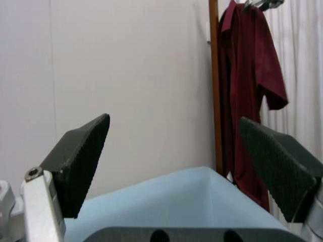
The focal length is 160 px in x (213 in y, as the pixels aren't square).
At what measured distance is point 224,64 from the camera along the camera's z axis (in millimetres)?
884

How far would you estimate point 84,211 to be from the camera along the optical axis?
485 millimetres

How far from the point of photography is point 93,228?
0.47 m

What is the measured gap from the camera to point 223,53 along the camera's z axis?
2.919 ft

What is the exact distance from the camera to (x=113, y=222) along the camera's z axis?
503mm

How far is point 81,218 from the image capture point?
472mm

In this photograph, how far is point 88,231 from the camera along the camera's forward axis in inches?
18.37
